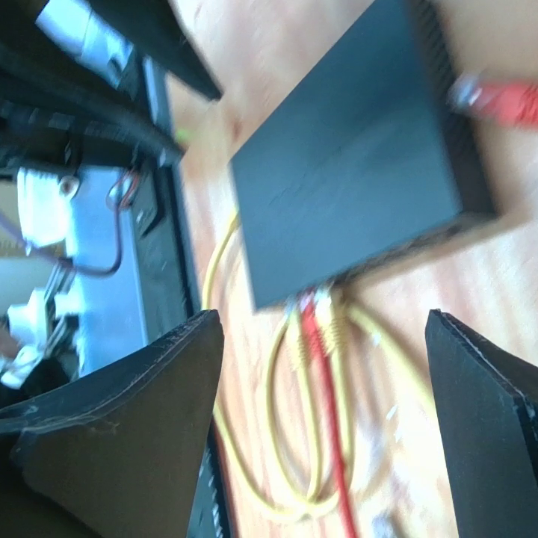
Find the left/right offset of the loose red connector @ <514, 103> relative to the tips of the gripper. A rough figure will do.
7 cm to the right or so.
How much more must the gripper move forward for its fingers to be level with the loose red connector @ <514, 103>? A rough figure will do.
Roughly 7 cm ahead of the tips.
